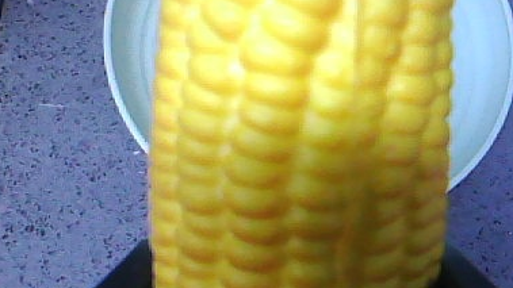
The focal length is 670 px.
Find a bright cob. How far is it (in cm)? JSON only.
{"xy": [301, 134], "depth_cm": 8.3}
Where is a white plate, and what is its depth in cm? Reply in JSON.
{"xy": [483, 30], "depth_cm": 33.9}
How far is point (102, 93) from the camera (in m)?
0.324
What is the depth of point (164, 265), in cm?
9.6
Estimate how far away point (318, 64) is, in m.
0.082
